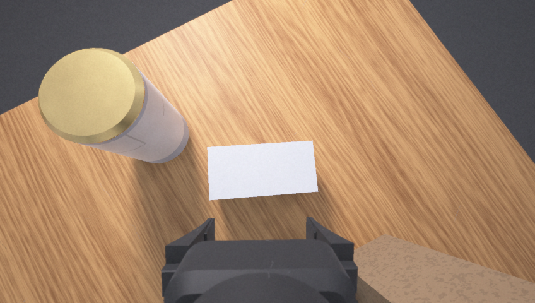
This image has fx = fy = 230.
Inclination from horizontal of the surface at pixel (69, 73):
0°
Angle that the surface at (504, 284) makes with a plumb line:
0°
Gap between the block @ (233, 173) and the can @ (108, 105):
3.4 cm
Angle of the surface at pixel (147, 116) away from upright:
0°
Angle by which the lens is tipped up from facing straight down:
10°
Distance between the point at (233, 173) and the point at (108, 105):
10.9 cm
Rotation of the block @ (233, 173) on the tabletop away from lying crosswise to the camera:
4°
